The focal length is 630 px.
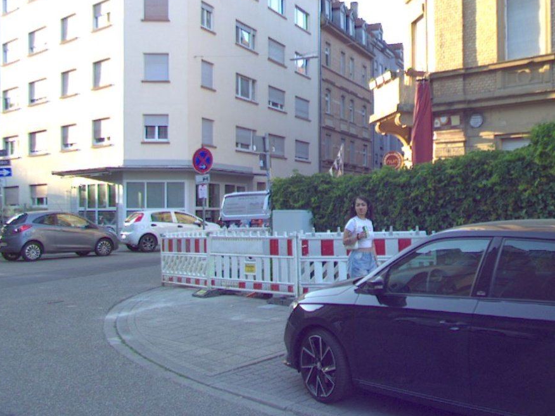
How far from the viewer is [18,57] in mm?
38435

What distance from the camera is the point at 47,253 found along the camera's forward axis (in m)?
20.0

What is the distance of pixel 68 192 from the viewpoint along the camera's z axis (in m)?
33.8

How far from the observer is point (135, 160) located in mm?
29942

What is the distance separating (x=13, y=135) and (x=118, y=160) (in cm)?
1204

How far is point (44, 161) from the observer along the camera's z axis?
35878 mm

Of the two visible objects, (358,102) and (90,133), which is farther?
(358,102)

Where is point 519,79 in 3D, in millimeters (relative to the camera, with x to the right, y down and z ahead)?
(6240, -3209, 15649)

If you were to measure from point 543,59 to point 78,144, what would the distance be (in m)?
24.5

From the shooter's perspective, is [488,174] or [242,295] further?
[242,295]

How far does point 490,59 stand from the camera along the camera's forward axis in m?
16.2

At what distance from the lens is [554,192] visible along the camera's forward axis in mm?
7924

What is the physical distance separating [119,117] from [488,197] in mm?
24123

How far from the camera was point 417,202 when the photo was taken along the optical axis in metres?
9.63

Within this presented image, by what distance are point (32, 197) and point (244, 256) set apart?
29.7 metres

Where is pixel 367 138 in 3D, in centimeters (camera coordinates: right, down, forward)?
(775, -574, 5321)

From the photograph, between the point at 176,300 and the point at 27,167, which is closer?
the point at 176,300

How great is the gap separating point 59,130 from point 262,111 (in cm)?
1086

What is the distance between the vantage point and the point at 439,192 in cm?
931

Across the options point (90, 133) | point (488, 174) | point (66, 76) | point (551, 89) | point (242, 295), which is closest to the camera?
point (488, 174)

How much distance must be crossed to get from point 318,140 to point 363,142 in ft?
31.5

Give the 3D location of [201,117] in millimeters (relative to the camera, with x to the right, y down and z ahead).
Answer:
(-3574, -4240, 30936)

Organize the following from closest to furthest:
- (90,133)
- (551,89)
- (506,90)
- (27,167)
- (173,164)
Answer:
(551,89), (506,90), (173,164), (90,133), (27,167)
